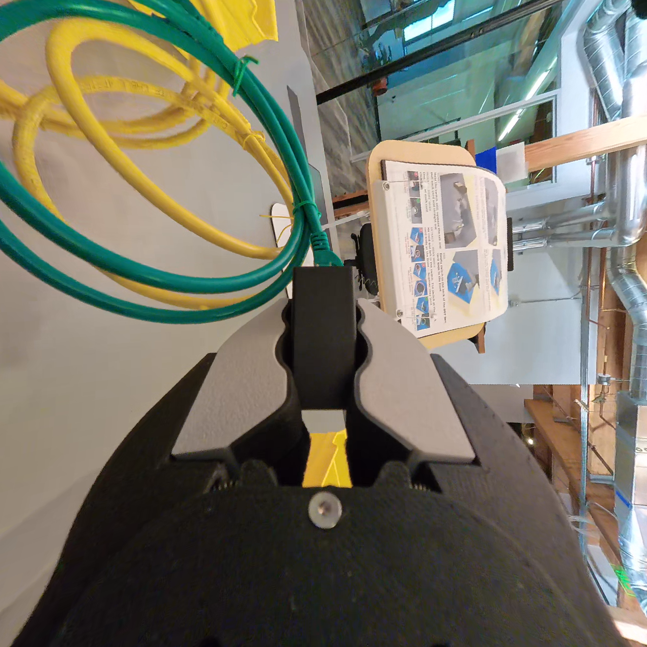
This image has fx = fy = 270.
Query: Give me the depth of the point at (181, 403). In meters, please. Round it.
Result: 0.07
Query: Give me the depth of the switch at (322, 336). In meters, please. Round it.
Result: 0.10
Query: Give me the depth of the green plug at (322, 253). In meters, please. Round it.
Result: 0.13
Query: Give me the depth of the point at (512, 297). In meters, please. Round it.
Result: 4.17
